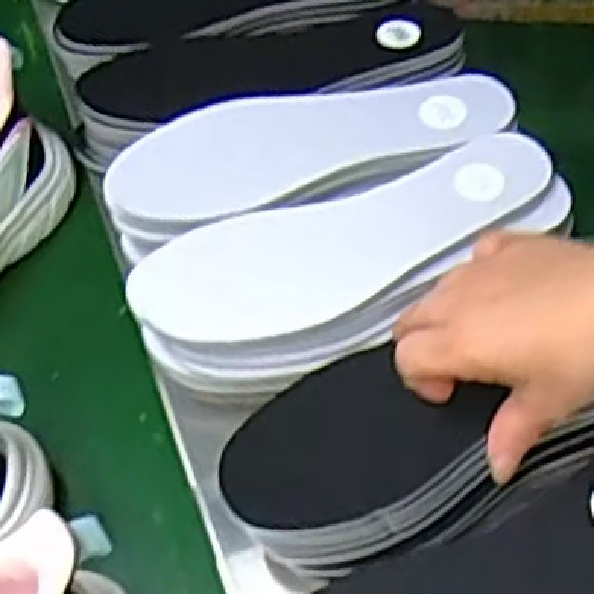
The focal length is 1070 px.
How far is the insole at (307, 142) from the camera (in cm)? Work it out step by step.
Edges: (102, 194), (512, 93)
Physical span ~ 23.6 cm
Apparent span = sqrt((512 - 102)**2 + (194 - 93)**2) = 422 px
Distance from the camera = focal length * physical span / apparent span = 1070 * 23.6 / 422 = 59.8 cm
